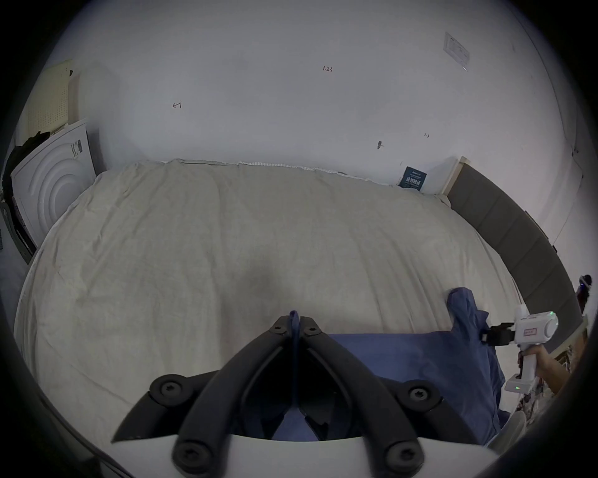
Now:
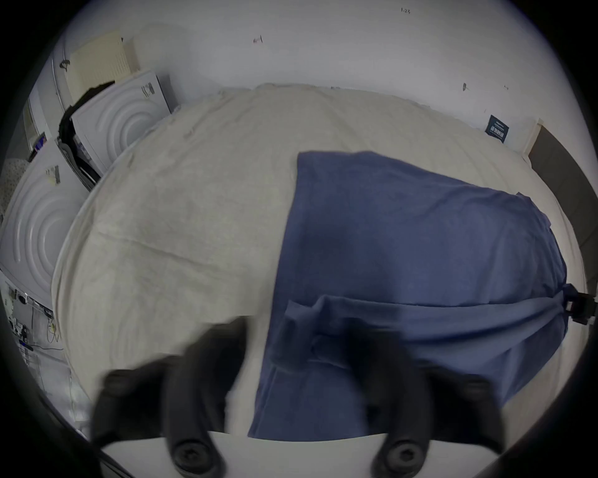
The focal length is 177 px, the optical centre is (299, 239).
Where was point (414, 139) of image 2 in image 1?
[309, 252]
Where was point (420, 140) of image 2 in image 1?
[316, 250]
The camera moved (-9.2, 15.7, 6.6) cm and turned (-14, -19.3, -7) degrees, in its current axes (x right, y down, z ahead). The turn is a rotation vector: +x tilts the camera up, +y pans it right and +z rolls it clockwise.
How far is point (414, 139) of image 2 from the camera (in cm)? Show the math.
Match in image 1: (309, 252)
Lens distortion: too large to triangulate
Depth by eye ≈ 28.0 cm
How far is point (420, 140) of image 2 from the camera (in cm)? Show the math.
Match in image 1: (316, 250)
Lens distortion: too large to triangulate
Depth by eye ≈ 28.1 cm
